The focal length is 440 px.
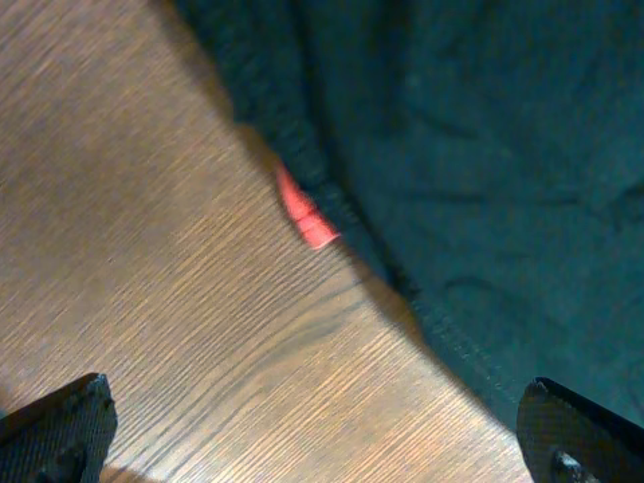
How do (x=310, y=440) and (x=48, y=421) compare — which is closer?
(x=48, y=421)

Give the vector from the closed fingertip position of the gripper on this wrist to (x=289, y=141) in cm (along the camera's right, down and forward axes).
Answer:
(-1.2, -7.5, 8.1)

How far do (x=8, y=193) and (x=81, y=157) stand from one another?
35mm

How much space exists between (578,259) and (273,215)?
0.16m

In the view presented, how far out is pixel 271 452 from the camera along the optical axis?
0.22 metres

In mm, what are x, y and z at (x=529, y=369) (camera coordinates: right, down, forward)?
(108, 67, 228)

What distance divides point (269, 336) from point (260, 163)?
0.270 feet

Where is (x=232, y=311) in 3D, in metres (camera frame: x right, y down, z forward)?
(-0.042, 0.033, 0.206)

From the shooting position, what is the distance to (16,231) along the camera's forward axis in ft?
0.61

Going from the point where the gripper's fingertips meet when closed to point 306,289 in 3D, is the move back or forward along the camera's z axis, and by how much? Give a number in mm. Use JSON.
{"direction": "forward", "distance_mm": 113}

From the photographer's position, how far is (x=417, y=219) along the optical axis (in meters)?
0.20

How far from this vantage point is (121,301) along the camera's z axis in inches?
7.81

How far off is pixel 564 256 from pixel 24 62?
26.1 cm

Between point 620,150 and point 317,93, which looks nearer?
point 317,93

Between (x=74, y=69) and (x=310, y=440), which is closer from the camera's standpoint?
(x=74, y=69)

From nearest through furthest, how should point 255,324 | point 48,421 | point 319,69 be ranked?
point 48,421 → point 319,69 → point 255,324

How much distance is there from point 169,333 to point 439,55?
0.18 meters

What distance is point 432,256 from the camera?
7.90 inches

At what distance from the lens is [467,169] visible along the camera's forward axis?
0.662 feet

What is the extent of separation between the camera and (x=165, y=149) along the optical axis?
0.19m

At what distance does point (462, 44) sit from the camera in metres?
0.19

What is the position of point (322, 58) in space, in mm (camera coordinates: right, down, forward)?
(0, -73, 174)

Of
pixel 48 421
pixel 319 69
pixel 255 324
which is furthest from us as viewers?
pixel 255 324

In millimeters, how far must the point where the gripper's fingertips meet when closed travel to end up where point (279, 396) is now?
131

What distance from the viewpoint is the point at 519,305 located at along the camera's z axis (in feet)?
0.72

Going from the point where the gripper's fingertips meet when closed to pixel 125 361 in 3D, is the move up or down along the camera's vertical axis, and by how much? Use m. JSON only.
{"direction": "down", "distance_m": 0.022}

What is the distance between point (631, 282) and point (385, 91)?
0.17 m
